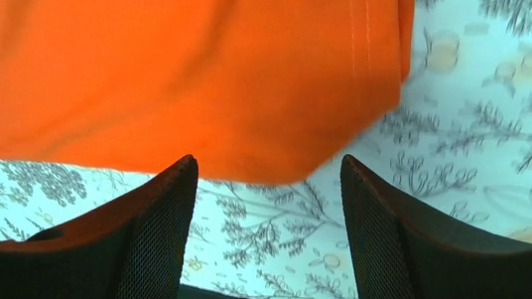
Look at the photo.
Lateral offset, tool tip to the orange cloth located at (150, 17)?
Maybe 5.5 centimeters to the left.
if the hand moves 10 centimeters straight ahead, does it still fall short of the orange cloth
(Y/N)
N
